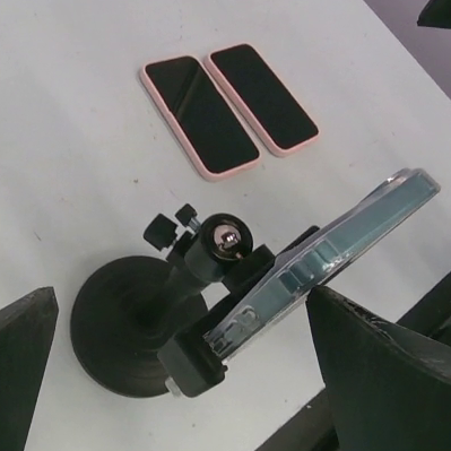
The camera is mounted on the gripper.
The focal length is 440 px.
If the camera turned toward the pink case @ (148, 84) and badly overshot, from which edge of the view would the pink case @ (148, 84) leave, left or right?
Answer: right
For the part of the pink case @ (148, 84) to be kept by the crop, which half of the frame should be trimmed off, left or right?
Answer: right
